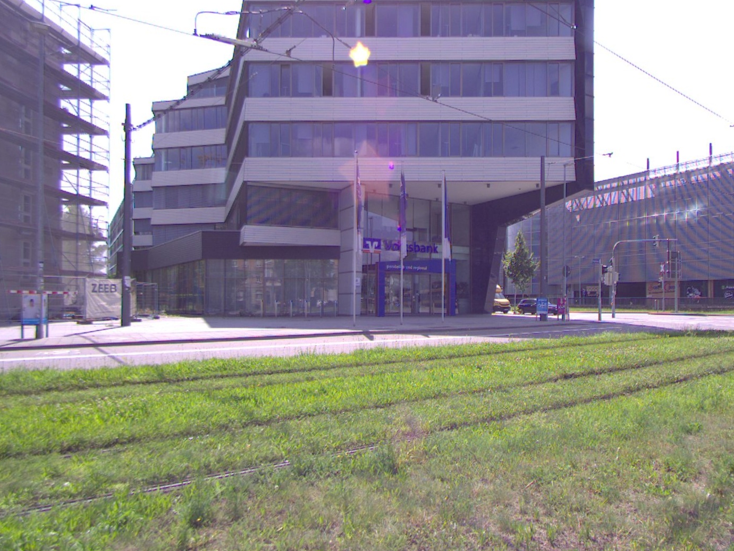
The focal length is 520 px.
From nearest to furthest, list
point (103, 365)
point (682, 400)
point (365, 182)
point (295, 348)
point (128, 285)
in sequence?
1. point (682, 400)
2. point (103, 365)
3. point (295, 348)
4. point (128, 285)
5. point (365, 182)

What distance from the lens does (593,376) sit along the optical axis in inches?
334

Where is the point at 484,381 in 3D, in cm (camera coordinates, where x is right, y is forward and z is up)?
(186, 809, -160)

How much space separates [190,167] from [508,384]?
5052cm

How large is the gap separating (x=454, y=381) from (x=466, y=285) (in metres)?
33.5

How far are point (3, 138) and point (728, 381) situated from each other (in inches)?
1230

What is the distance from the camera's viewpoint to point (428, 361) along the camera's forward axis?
1062 cm

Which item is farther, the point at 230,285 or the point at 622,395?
the point at 230,285

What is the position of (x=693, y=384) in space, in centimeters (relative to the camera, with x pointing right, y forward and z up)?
(482, 733, -155)

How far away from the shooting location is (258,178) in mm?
34110

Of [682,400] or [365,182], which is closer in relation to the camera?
[682,400]

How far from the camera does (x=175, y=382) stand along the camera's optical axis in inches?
330

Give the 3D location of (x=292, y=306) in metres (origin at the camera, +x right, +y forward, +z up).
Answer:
(-5.04, 36.32, -2.03)

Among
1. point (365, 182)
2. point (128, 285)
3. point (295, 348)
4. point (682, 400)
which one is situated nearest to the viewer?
point (682, 400)

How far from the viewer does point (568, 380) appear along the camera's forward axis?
8.13 m

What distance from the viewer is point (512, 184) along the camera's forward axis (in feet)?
113

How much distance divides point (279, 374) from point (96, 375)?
2.95 meters

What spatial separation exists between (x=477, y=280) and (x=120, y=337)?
29.1m

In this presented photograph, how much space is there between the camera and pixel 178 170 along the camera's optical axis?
175 feet

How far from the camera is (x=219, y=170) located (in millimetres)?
52020

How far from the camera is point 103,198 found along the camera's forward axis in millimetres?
32161

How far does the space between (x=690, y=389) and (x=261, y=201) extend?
3039cm
